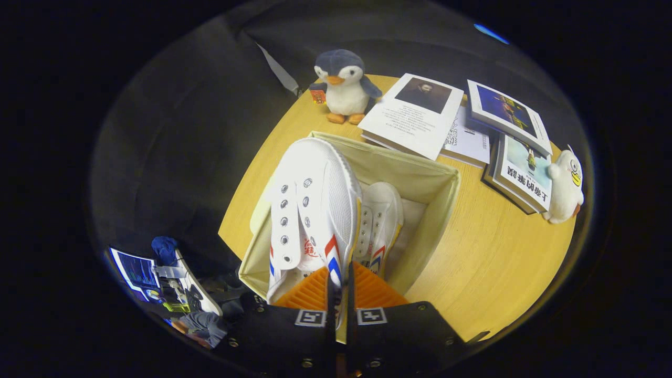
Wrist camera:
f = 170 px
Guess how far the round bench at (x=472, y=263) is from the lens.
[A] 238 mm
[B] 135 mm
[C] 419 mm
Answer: [A]
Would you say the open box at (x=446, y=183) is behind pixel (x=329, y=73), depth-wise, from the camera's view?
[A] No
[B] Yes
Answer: [A]
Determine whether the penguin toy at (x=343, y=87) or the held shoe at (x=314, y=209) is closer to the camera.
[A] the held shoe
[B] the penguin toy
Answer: [A]
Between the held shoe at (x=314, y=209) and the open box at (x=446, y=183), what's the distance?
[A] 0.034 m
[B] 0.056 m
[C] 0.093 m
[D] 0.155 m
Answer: [D]
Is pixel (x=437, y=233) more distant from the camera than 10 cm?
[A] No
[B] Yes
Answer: [B]
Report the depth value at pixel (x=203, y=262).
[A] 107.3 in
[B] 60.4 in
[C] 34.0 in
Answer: [C]
